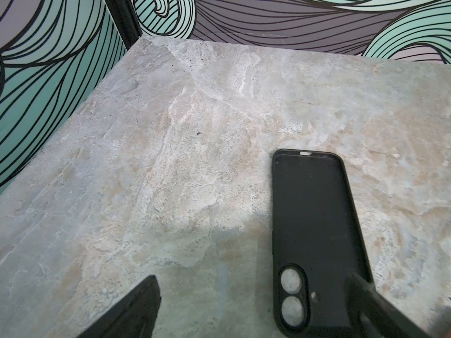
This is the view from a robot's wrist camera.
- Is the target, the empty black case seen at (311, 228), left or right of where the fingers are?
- Right.
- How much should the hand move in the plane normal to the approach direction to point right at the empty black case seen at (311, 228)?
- Right 5.5 cm, then down 2.6 cm.
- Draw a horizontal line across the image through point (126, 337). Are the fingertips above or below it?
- Above.
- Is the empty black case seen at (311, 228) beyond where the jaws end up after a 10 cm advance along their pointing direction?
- No.
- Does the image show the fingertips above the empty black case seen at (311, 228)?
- No.
